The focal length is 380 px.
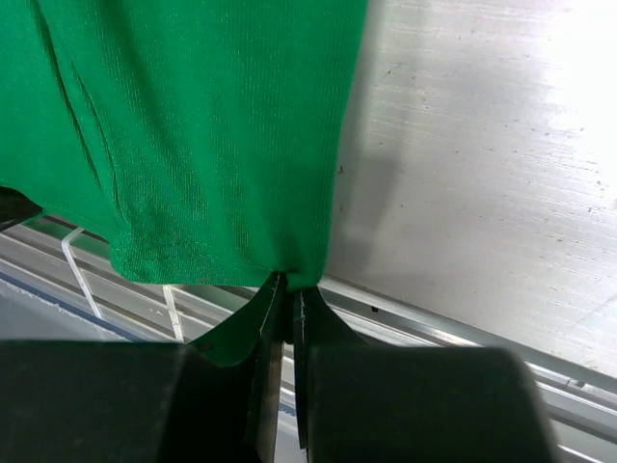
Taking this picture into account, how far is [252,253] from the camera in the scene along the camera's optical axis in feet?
0.445

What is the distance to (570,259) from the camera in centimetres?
9.3

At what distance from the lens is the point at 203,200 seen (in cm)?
13.2

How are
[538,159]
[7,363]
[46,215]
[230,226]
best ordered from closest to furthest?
[7,363]
[538,159]
[230,226]
[46,215]

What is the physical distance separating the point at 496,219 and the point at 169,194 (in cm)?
10.8

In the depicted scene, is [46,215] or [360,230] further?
[46,215]

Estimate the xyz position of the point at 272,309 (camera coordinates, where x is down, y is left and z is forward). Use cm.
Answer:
(2.0, 1.0, 10.7)

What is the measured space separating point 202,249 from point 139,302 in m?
0.084

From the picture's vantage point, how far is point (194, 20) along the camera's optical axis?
0.093 metres

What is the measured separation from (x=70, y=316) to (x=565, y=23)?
0.969 feet

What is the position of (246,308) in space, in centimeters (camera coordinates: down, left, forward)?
(1.9, 1.7, 10.4)

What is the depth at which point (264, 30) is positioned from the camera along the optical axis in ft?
0.291

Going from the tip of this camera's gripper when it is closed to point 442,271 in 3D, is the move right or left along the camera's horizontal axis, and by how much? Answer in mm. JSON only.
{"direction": "right", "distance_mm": 45}

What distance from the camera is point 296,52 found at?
0.089 meters

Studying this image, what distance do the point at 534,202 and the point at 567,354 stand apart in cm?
5.4

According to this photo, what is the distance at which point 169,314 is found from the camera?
0.199 metres

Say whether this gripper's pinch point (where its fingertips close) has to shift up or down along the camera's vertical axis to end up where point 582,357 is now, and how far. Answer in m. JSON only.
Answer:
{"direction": "down", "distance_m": 0.018}

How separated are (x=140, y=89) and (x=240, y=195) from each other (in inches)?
1.72

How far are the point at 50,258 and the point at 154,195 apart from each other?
12.8 centimetres

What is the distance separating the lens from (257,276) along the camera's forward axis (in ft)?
0.469

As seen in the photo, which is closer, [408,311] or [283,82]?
[283,82]

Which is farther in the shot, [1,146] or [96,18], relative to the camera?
[1,146]

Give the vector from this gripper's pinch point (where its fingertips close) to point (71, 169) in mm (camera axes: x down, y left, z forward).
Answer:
(-45, 91, 4)

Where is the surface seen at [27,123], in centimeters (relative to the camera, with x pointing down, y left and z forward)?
(-4.4, 11.0, 14.6)

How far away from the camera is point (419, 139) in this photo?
90mm

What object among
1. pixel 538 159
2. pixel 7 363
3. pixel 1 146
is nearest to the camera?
pixel 7 363

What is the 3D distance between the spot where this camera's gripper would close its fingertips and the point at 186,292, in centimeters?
6.2
